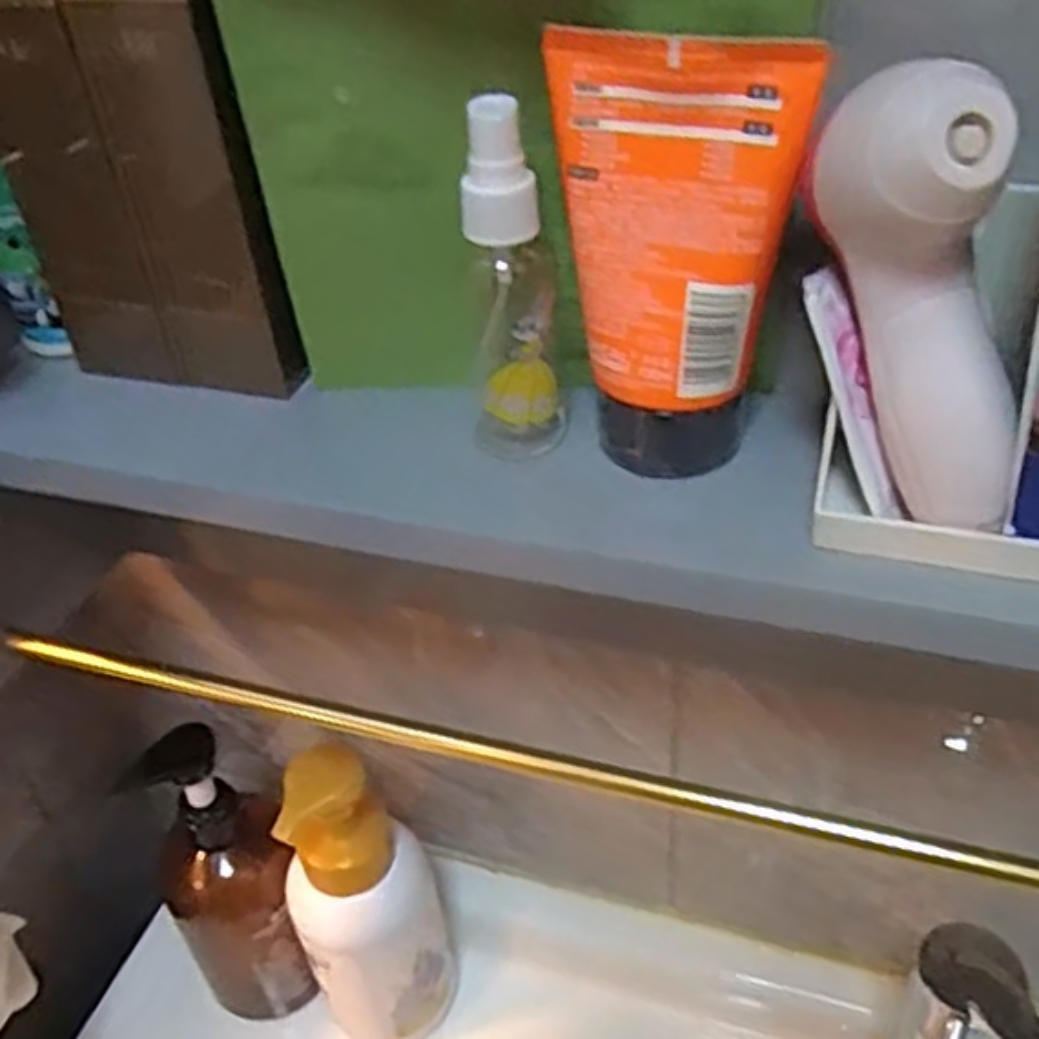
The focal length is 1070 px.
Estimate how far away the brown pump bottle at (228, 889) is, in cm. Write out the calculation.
Endpoints: (170, 729), (292, 1013)
Real span ≈ 16.6 cm
Apparent span = √((292 - 170)² + (1013 - 729)²) = 309 px
Distance = focal length · real span / apparent span = 1070 · 16.6 / 309 = 57.5 cm
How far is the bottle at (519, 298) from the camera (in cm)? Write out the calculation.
Endpoints: (498, 92), (523, 457)
Real span ≈ 11.3 cm
Apparent span = √((523 - 498)² + (457 - 92)²) = 366 px
Distance = focal length · real span / apparent span = 1070 · 11.3 / 366 = 33.0 cm
